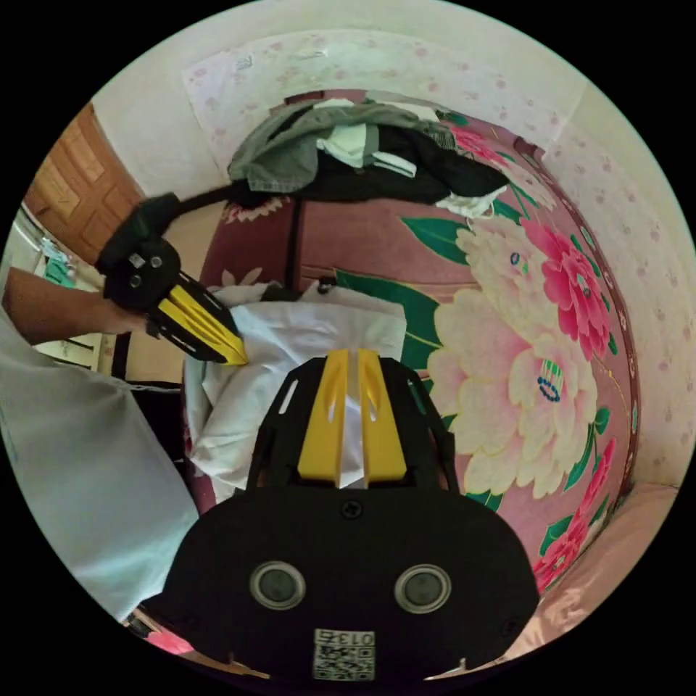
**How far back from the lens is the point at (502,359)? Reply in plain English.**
Roughly 38.1 cm.

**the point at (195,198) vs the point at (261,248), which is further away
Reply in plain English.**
the point at (195,198)

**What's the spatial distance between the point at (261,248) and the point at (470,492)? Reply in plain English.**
About 69.9 cm, straight-line.

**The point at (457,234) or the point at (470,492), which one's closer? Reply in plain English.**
The point at (470,492) sits closer.

